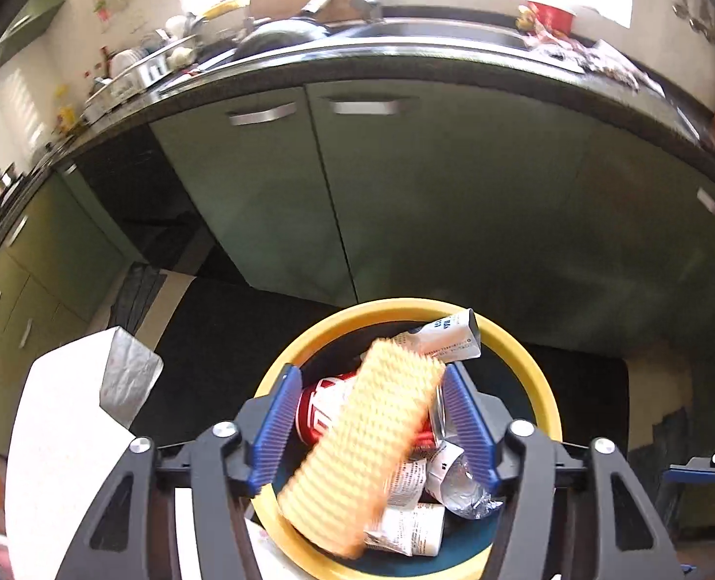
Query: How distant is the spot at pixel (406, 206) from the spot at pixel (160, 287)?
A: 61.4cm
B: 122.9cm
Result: B
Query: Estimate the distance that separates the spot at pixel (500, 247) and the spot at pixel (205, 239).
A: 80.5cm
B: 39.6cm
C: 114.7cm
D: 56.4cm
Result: A
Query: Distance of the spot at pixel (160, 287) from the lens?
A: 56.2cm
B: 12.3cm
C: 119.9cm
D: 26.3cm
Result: C
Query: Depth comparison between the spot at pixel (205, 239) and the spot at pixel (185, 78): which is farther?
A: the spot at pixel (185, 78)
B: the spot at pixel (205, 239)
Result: B
